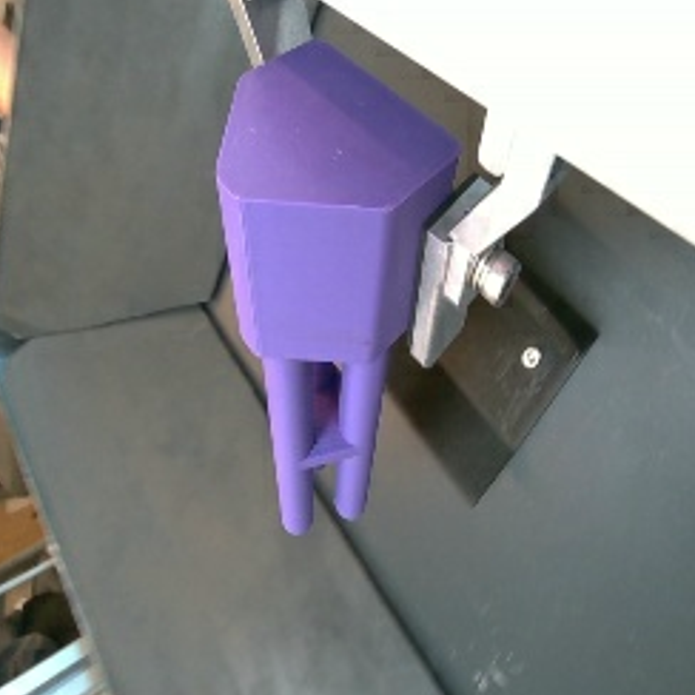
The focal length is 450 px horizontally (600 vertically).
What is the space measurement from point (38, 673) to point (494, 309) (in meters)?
0.44

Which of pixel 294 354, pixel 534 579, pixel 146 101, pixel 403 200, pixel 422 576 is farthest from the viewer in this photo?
pixel 146 101

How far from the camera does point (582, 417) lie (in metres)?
0.28

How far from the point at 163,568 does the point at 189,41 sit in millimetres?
337

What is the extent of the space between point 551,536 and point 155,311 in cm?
40.6

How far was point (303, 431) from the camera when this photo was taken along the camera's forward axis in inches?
5.86

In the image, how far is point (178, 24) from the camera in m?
0.36

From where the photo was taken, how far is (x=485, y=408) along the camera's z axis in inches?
11.95

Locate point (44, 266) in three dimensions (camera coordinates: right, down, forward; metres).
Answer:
(-0.312, -0.063, 0.452)

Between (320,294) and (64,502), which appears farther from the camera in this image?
(64,502)

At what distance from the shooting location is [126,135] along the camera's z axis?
1.310 ft

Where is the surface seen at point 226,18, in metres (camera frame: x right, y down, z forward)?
(-0.099, -0.201, 0.361)

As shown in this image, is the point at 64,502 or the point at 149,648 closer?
the point at 149,648

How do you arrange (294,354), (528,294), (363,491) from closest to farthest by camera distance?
(294,354) < (363,491) < (528,294)

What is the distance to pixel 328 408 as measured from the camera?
166 mm

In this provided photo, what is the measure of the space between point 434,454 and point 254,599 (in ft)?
0.61

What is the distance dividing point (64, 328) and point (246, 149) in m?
0.47

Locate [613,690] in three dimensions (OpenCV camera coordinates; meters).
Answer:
(0.168, 0.162, 0.277)

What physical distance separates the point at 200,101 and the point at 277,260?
1.094 ft

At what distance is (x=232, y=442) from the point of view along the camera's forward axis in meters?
0.42

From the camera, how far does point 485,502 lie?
1.037 ft

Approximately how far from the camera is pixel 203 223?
0.43 metres

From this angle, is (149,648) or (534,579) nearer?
(534,579)
